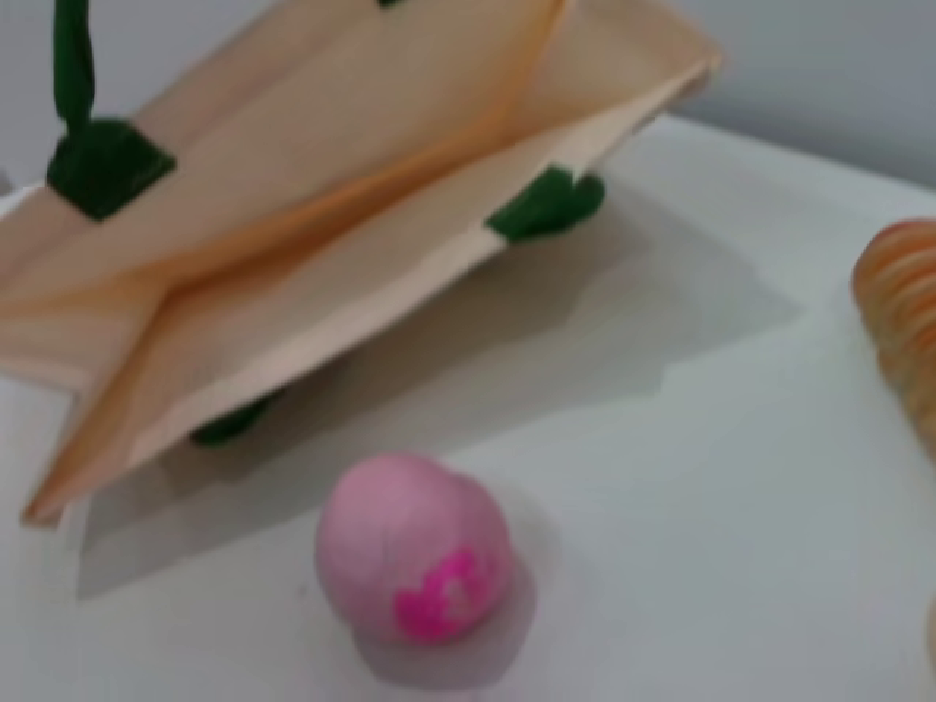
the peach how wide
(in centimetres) 6.4
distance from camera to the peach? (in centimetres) 27.5
